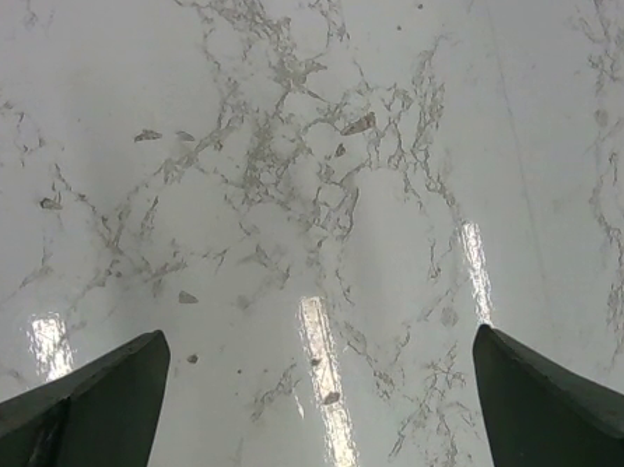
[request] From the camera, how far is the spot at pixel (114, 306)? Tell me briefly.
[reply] Maybe 29.2 centimetres.
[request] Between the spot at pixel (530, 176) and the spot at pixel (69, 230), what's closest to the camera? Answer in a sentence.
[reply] The spot at pixel (69, 230) is in front.
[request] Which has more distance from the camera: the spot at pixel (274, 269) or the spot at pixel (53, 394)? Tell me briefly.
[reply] The spot at pixel (274, 269), by depth.
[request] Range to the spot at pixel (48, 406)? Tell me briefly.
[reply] Somewhere near 9.1 centimetres.
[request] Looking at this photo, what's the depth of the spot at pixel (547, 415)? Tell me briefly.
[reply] About 9.8 centimetres.
